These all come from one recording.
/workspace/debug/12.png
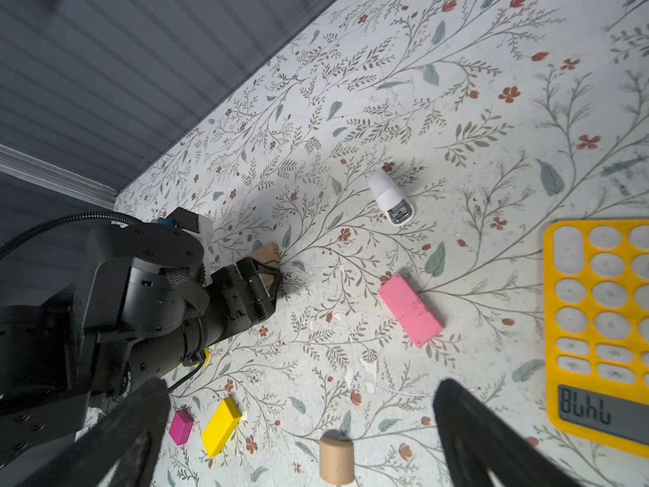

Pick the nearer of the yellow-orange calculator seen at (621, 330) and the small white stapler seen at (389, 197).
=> the yellow-orange calculator
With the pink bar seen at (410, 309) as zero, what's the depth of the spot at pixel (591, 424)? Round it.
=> -7 cm
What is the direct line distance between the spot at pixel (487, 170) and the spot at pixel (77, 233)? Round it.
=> 98 cm
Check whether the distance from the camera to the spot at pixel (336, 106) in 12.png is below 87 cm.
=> yes
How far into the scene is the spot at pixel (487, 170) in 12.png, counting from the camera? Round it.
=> 27 cm
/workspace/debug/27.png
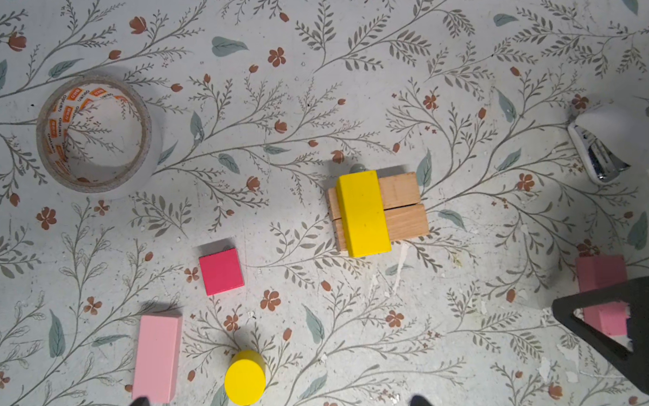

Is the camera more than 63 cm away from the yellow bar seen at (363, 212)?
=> no
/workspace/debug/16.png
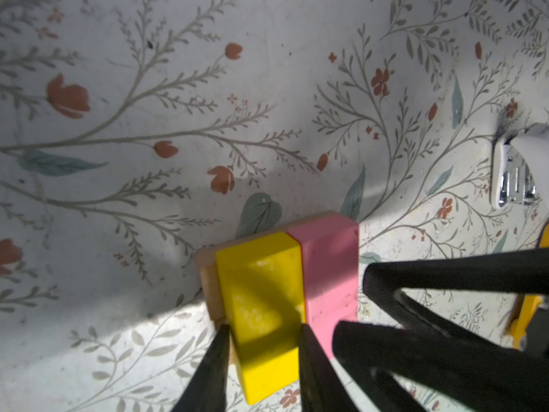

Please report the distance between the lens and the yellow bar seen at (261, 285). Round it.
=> 8 cm
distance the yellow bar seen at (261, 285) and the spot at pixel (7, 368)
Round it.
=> 10 cm
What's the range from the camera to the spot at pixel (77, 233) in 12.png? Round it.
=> 72 cm
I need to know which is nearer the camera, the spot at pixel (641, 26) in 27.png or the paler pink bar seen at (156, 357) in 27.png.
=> the paler pink bar seen at (156, 357) in 27.png
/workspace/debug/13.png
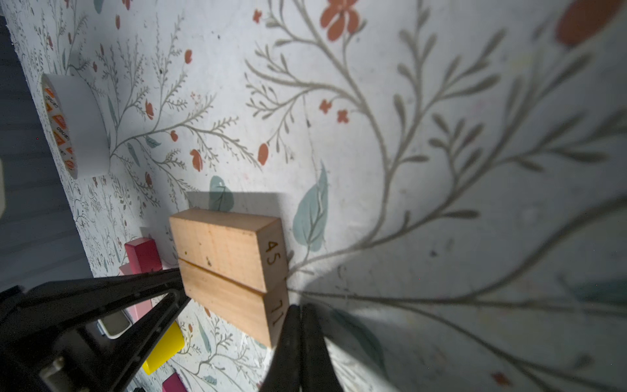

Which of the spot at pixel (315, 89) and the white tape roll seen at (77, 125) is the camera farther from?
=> the white tape roll seen at (77, 125)
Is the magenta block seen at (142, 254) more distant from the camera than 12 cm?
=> yes
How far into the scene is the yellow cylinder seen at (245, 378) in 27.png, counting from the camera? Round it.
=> 22 cm
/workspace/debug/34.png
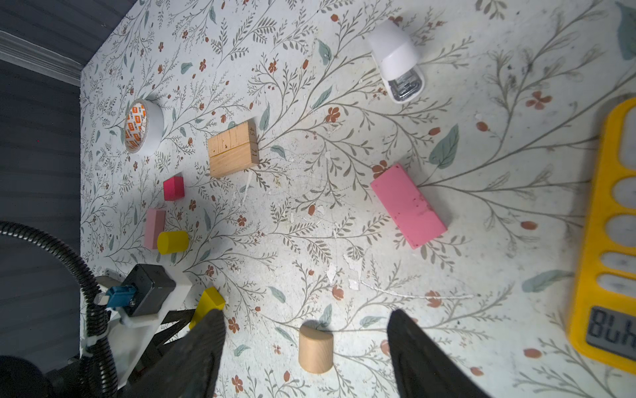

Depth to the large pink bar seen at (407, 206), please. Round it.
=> 18 cm
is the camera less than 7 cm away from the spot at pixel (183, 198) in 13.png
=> no
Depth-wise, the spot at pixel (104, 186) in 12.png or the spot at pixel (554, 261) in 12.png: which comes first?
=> the spot at pixel (554, 261) in 12.png
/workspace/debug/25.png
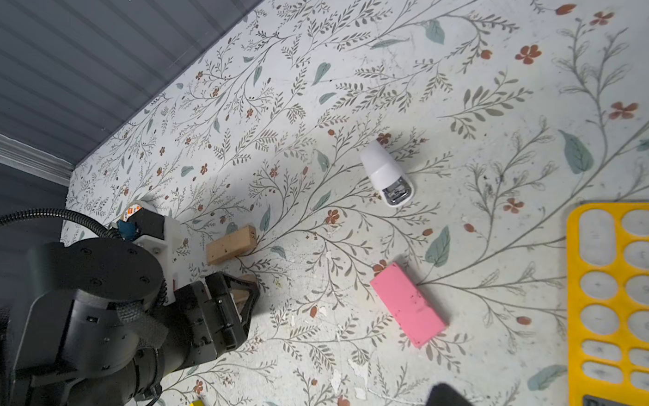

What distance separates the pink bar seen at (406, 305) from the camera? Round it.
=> 26 cm
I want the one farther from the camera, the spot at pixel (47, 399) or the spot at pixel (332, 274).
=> the spot at pixel (332, 274)
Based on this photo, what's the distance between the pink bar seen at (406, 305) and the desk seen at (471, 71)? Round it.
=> 21 cm
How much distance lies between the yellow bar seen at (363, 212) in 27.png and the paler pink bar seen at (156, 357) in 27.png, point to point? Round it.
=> 19 cm
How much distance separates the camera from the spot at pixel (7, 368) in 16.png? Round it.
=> 8 cm
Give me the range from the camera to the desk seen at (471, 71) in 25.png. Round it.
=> 32 cm
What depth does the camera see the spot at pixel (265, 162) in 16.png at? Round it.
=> 11 cm
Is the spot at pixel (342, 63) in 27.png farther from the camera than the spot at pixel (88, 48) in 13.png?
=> yes
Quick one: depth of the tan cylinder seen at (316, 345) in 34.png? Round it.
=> 21 cm
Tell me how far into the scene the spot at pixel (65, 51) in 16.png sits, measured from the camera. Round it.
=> 7 cm
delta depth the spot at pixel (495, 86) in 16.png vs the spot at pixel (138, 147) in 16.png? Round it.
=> 9 cm
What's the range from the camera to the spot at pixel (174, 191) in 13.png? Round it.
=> 15 cm
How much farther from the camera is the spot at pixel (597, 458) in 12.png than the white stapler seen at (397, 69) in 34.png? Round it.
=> 4 cm
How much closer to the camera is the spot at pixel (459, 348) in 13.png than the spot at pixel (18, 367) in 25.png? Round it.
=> 7 cm
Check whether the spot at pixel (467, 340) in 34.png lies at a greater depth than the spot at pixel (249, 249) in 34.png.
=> no
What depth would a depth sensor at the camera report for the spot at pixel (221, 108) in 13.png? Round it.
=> 10 cm
